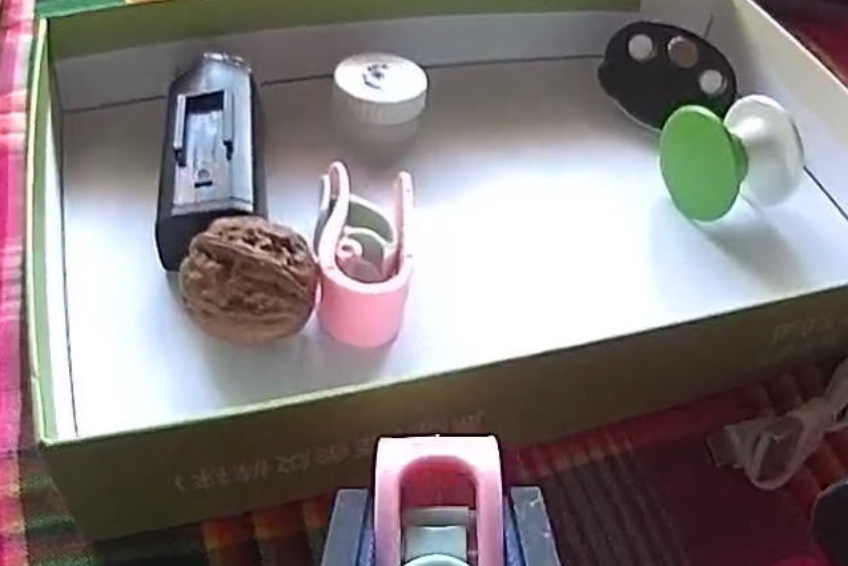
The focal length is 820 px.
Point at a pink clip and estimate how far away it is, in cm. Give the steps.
Position in the image: (364, 249)
Opposite edges: (313, 250), (413, 262)
Apparent size = sqrt((413 - 313)^2 + (262 - 250)^2) = 101 px
Physical size: about 2.3 cm
Depth = focal length * physical size / apparent size = 820 * 2.3 / 101 = 18.7 cm
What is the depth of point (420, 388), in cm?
14.0
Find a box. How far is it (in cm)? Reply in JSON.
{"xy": [570, 304], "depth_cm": 20.4}
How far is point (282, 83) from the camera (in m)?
0.25
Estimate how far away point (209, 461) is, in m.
0.14
